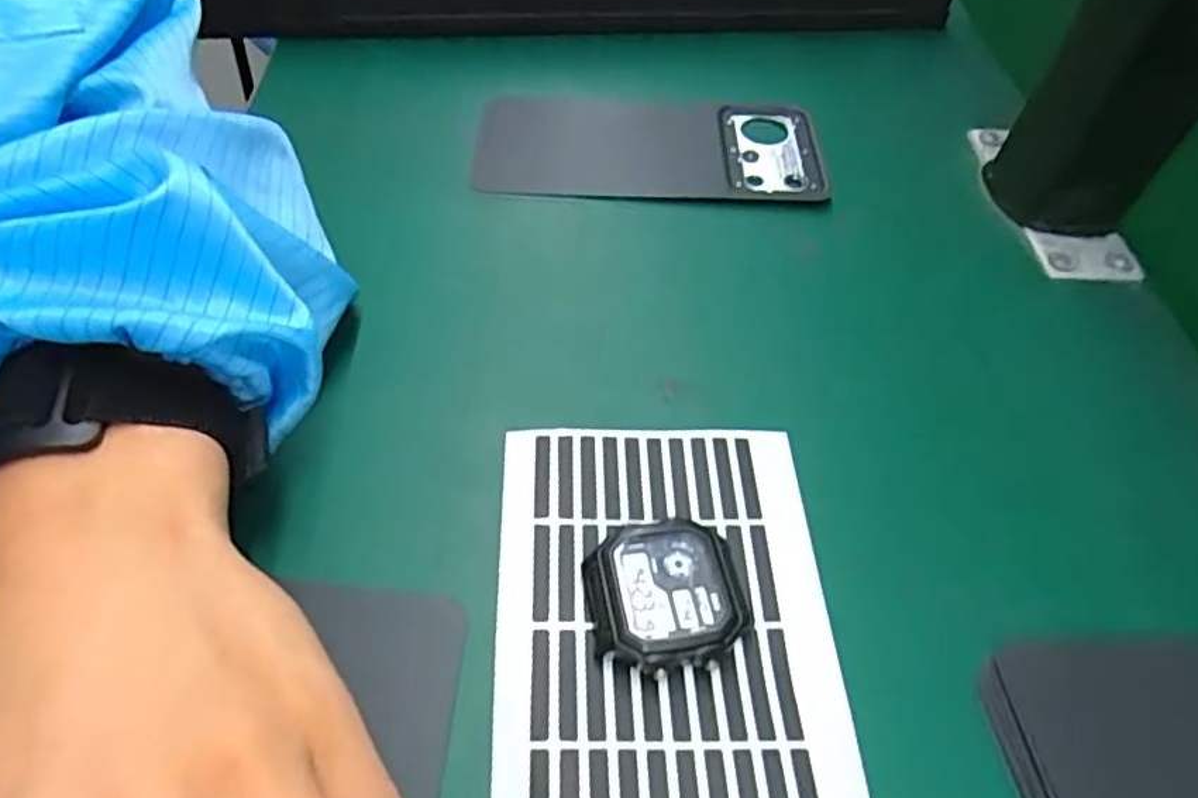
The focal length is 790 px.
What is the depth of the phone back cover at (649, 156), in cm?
36.5
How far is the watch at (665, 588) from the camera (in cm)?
22.3
